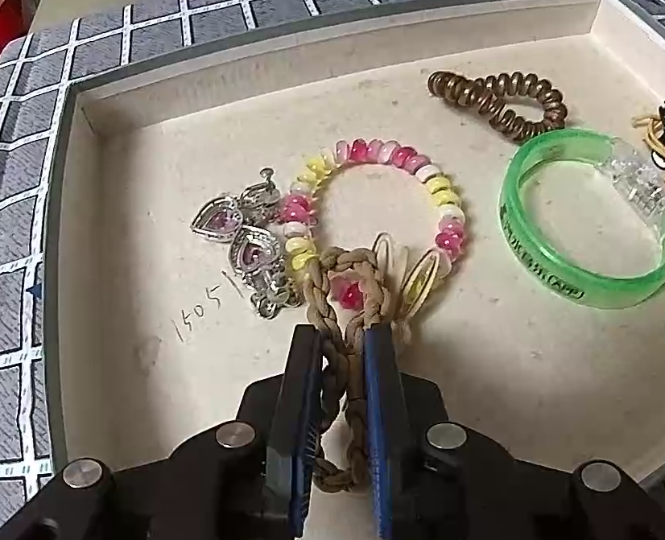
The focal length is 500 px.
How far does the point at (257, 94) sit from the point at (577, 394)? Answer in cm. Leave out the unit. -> 18.3
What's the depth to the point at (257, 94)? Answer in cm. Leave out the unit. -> 21.9
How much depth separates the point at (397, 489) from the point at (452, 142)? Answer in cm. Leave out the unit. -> 12.5
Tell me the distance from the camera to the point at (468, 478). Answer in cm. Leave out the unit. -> 7.0
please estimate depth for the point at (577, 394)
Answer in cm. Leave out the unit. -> 13.8
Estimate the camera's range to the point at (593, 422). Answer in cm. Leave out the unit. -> 13.3
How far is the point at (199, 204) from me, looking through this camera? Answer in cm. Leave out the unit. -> 18.5
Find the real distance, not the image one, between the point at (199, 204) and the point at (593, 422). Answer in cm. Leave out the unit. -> 15.9
